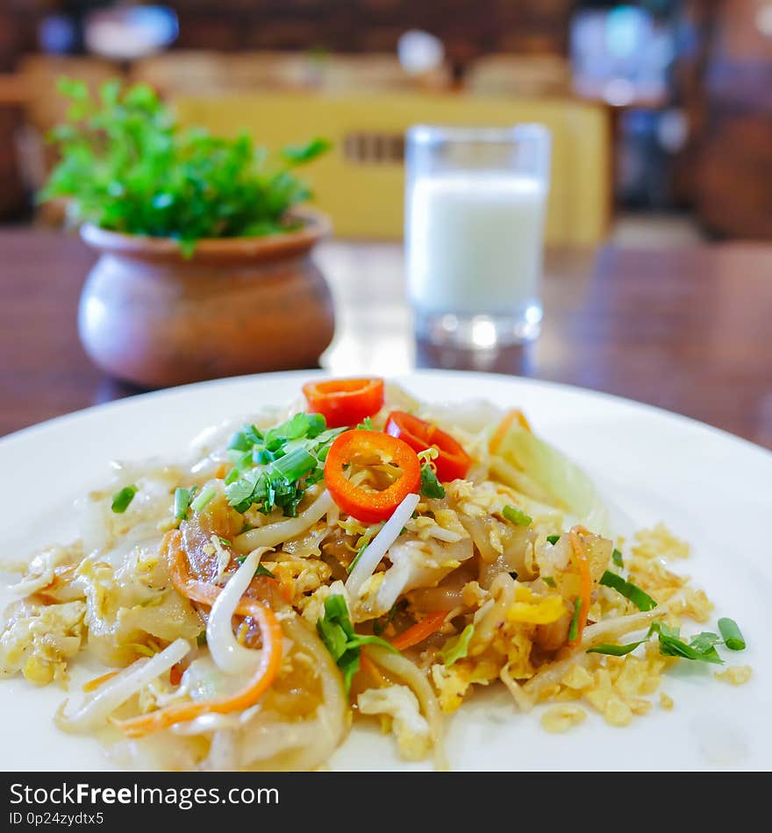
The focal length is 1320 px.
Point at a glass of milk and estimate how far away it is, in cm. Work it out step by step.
Location: (475, 231)
Opposite edges: (474, 347), (477, 128)
Span in pixels = √((477 − 474)² + (347 − 128)²) = 219 px
Real span ≈ 10.2 cm
Distance from the camera = focal length × real span / span in pixels = 1320 × 10.2 / 219 = 61.5 cm
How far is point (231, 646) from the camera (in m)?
0.34
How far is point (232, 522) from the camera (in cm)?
37.3
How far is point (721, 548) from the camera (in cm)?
40.3
